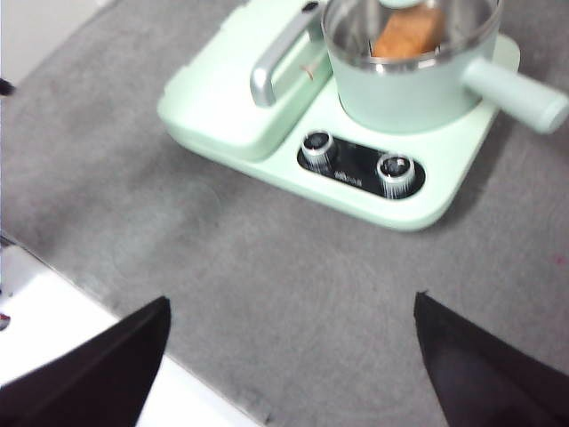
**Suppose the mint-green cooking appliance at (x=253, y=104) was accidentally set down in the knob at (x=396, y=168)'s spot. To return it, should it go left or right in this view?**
left

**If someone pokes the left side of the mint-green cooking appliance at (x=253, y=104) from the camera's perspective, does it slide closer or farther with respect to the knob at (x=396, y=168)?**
closer

